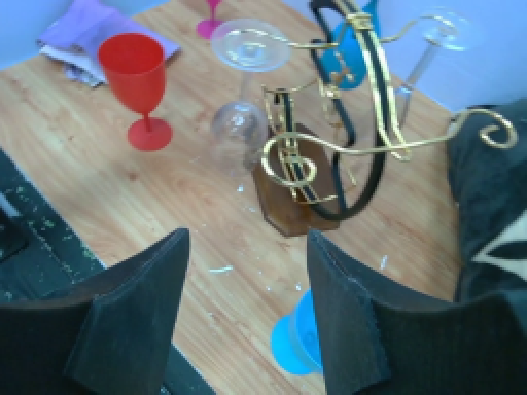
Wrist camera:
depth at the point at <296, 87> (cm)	66.5
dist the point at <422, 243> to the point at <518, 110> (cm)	23.8
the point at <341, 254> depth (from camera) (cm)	11.1
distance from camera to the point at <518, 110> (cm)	45.9
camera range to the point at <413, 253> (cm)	51.1
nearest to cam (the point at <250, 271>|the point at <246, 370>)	point at <246, 370>
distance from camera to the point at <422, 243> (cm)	52.1
